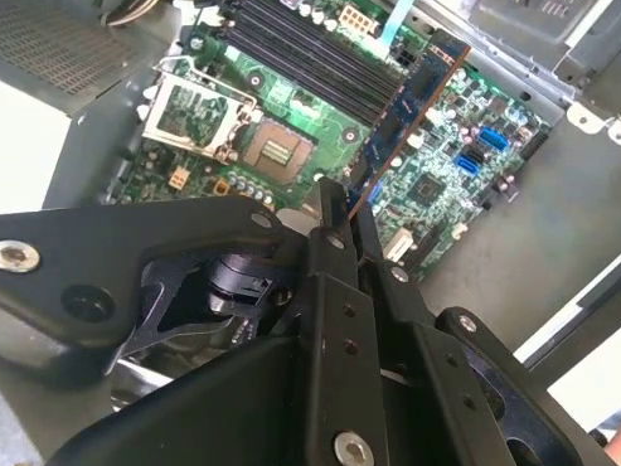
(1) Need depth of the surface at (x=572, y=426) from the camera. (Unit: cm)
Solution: About 9.2 centimeters from the camera.
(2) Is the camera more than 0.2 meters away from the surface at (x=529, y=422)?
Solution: no
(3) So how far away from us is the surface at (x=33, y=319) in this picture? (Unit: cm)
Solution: Looks like 6.3 centimeters.
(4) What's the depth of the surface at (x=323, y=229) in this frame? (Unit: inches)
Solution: Its depth is about 4.9 inches.
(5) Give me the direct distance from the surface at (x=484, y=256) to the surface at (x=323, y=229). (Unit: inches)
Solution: I get 10.4 inches.
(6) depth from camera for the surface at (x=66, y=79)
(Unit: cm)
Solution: Maybe 22.3 centimeters.
